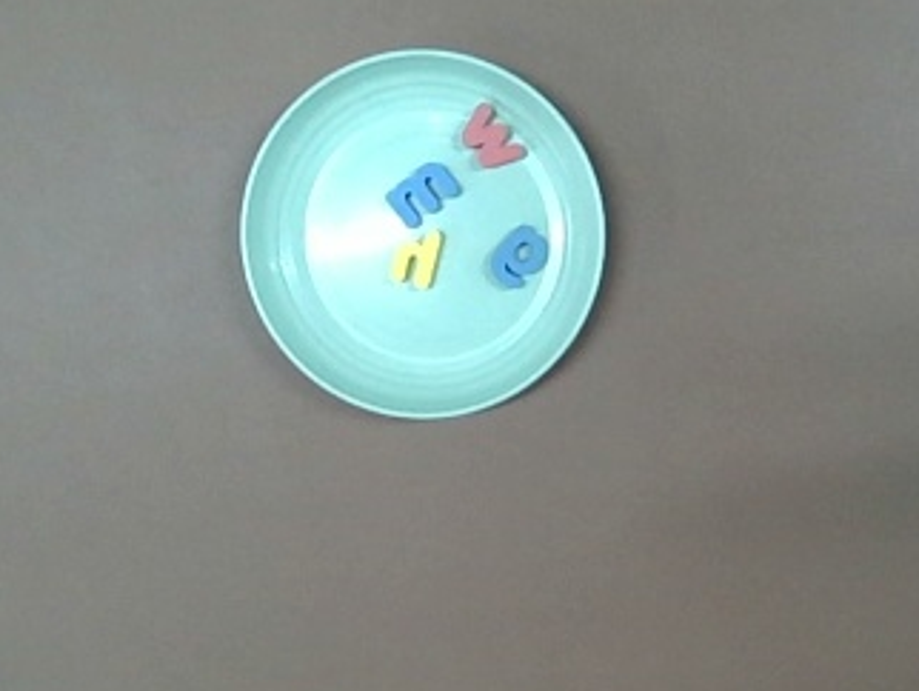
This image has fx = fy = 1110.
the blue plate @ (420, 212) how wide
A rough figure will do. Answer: Somewhere near 0.20 meters.
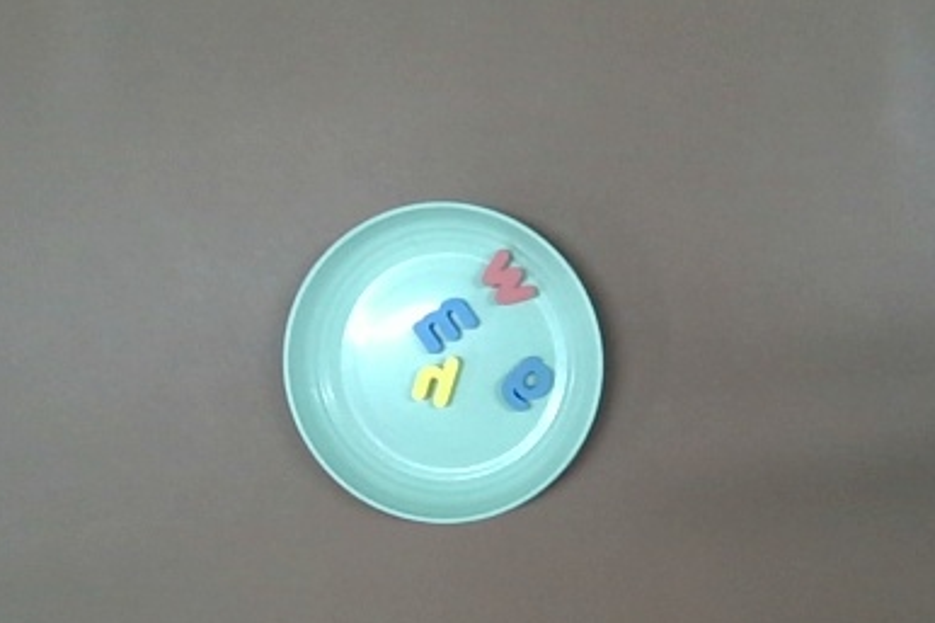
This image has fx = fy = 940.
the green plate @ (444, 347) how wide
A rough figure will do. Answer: Somewhere near 0.20 meters.
